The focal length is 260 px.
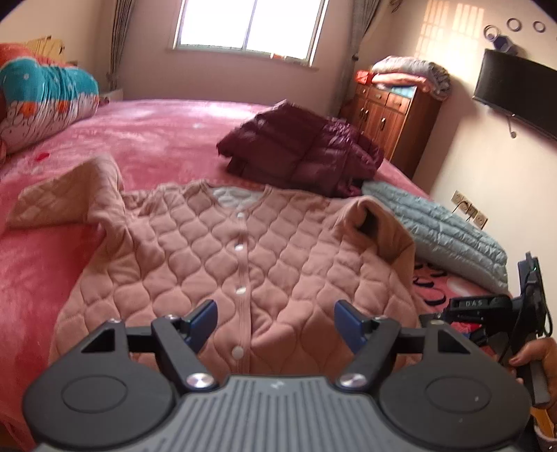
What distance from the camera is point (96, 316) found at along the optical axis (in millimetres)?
226

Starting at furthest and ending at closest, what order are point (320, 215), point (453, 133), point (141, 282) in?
point (453, 133)
point (320, 215)
point (141, 282)

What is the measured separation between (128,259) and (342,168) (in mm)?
472

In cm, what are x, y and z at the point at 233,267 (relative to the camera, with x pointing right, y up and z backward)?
(-5.7, -3.0, -33.4)

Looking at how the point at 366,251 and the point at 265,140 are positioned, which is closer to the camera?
the point at 366,251

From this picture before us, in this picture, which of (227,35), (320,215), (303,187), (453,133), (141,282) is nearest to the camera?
(141,282)

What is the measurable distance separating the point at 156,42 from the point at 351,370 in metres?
2.653

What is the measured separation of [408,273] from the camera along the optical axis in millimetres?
328

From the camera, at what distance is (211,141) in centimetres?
73.0

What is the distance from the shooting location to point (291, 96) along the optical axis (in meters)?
2.233

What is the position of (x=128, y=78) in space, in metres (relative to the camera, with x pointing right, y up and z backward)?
(-1.367, 1.532, -1.738)

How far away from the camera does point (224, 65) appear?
1926mm

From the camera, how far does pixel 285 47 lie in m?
1.968

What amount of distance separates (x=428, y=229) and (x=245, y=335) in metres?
0.415

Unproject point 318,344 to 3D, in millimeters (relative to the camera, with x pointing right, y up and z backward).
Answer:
(42, -102, -249)

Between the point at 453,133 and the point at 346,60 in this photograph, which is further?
the point at 346,60

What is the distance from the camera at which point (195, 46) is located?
68.84 inches

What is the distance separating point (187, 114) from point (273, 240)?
3.101ft

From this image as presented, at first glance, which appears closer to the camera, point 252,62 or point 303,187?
point 303,187

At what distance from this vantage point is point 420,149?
1.649m

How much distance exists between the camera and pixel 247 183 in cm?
56.7

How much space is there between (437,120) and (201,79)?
2.018 metres

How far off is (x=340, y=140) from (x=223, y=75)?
6.602ft
